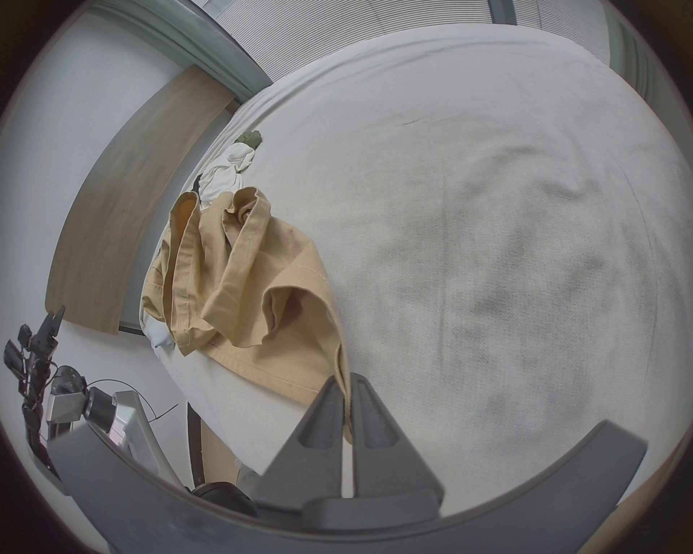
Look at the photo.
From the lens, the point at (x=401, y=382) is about 0.117 m away.
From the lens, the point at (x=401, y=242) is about 0.151 m away.
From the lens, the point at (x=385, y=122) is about 0.202 m away.
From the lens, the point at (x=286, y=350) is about 0.147 m away.
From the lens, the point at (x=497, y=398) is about 0.086 m away.
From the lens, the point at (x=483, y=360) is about 0.098 m away.
